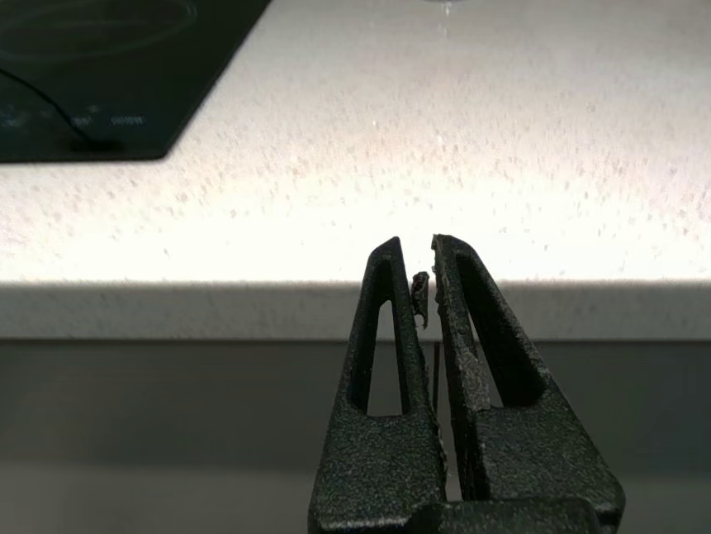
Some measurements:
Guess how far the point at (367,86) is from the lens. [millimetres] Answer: The point at (367,86) sits about 352 mm away.
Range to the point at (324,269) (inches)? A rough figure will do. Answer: Its depth is about 9 in.
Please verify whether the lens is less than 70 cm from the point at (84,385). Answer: yep
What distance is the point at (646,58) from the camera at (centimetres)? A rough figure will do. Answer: Its depth is about 37 cm.
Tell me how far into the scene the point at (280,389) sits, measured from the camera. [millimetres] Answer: Maybe 284 mm.
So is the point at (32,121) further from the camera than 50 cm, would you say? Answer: nope
